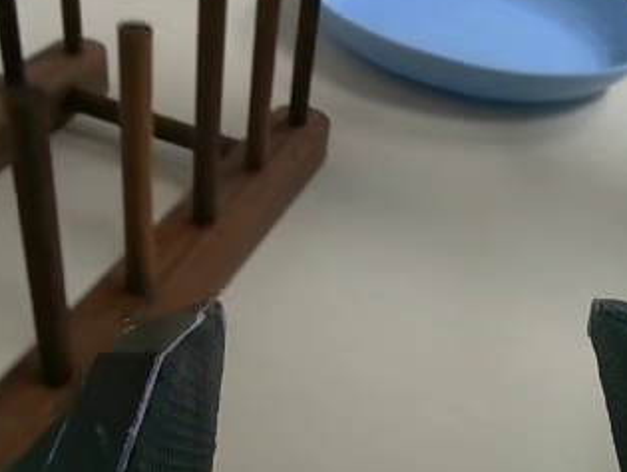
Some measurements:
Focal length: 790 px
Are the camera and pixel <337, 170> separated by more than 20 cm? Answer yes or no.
yes
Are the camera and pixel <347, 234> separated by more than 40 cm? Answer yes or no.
no
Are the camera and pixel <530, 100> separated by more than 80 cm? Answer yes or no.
no
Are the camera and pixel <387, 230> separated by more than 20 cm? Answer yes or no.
yes
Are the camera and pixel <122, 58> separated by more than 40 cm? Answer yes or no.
no
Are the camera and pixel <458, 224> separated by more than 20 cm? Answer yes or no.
yes
